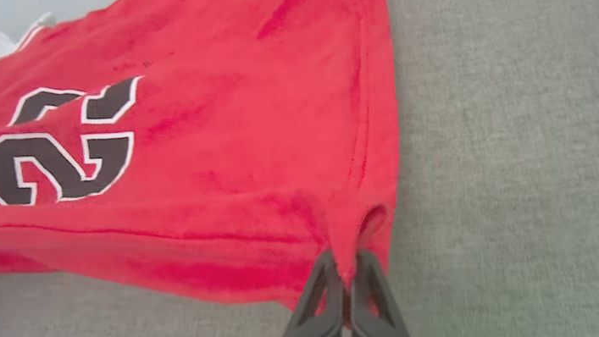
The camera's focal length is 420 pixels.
Measured from the camera, the farther of the garment @ 222,96 and the spot at pixel 407,218 is the garment @ 222,96.
A string stretched from the garment @ 222,96 to the spot at pixel 123,25 would measure 0.120 m.
The scene depth at the spot at pixel 103,258 is 0.184 m.
The distance of the spot at pixel 435,246 from the spot at pixel 407,218 is about 0.017 m.
The spot at pixel 431,60 is at a depth of 0.214 m.
The spot at pixel 123,25 has a depth from the camera of 0.298 m.
The spot at pixel 479,180 lies at roughly 0.171 m from the camera.
